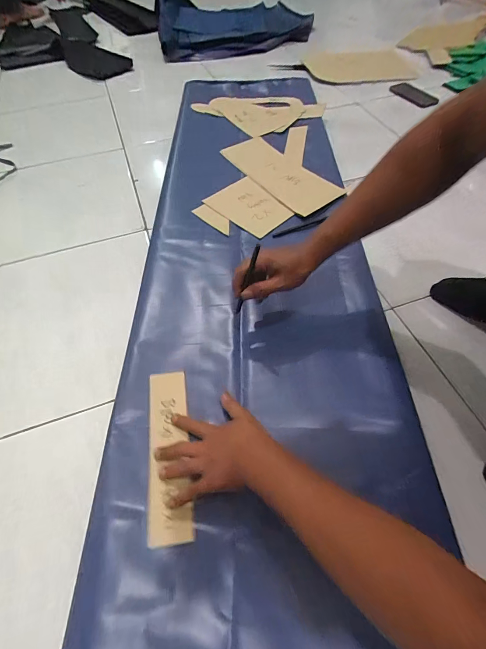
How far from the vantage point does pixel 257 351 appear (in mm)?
542

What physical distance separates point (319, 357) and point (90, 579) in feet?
1.382

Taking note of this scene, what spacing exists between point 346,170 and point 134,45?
1266mm

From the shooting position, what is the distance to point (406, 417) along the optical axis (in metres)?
0.452

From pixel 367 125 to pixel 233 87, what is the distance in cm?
48.0

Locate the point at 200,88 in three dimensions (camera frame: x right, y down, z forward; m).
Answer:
(-0.147, -0.821, 1.098)

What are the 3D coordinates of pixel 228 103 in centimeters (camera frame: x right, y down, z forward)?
(-4.9, -73.3, 104.7)

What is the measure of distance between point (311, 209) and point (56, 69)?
138.6cm

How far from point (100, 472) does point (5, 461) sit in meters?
0.160

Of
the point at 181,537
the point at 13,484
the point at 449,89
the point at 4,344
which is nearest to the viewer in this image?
the point at 181,537

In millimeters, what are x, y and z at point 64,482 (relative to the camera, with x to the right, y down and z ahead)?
(-254, 225, 448)

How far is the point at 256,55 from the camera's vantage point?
4.430ft

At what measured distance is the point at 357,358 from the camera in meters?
0.526

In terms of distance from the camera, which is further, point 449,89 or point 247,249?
point 449,89

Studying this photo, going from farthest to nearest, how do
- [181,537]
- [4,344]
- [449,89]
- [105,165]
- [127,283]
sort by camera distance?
[449,89] → [105,165] → [127,283] → [4,344] → [181,537]

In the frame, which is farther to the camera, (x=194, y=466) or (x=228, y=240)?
(x=228, y=240)

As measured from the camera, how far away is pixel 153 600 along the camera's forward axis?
0.349 meters

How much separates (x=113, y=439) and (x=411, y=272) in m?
0.619

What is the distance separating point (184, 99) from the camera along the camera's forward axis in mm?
1086

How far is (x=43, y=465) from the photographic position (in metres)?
0.463

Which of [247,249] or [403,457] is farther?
[247,249]

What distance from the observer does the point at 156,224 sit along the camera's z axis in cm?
68.8

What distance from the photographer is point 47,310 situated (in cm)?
62.0
